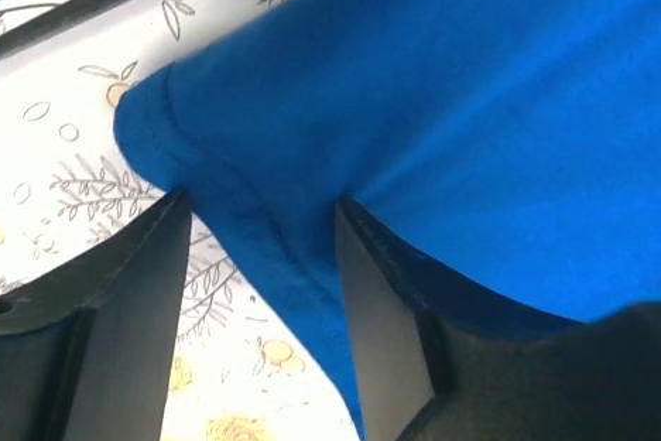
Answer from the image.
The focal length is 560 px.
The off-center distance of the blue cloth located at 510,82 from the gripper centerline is 6 cm to the right.
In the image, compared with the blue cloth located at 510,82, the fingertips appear lower.
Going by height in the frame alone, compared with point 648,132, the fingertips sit lower.
